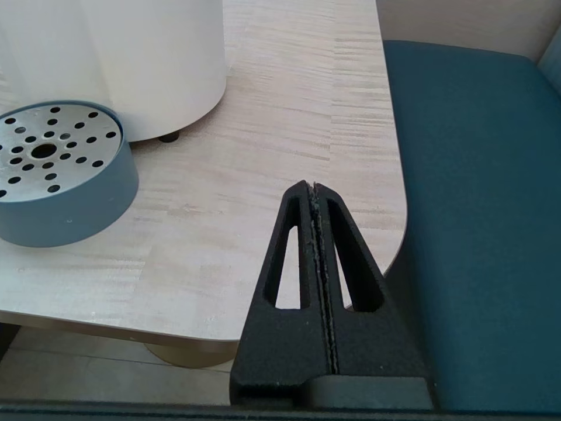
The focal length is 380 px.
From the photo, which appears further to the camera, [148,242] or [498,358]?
[498,358]

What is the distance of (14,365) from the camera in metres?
1.019

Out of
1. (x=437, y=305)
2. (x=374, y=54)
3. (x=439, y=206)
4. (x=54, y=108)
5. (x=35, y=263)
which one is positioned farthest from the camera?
(x=439, y=206)

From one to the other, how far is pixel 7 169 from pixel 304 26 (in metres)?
0.446

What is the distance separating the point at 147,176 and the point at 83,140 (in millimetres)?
61

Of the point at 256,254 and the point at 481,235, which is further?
the point at 481,235

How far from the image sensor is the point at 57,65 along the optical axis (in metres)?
0.286

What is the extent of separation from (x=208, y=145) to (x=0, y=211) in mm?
179

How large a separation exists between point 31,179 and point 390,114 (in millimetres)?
338

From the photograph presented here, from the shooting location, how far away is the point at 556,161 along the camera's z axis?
0.845 metres

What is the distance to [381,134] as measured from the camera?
38.3 cm

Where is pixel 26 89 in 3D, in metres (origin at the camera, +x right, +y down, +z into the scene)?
(-0.213, -0.101, 0.307)

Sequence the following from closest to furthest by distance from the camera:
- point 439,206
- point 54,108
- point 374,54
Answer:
point 54,108 → point 374,54 → point 439,206

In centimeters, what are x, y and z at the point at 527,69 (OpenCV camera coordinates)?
(73.1, -41.8, 111.4)

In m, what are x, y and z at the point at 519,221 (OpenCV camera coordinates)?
(0.457, 0.022, 0.722)

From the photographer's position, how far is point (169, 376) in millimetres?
1009

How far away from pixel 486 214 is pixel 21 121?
0.752 m

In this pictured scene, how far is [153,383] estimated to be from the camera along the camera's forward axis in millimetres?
995

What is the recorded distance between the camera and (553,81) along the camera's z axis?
1124 millimetres

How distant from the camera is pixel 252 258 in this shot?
27.7 cm

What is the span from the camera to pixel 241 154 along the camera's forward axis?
35.6 cm

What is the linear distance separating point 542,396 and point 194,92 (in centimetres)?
59.9
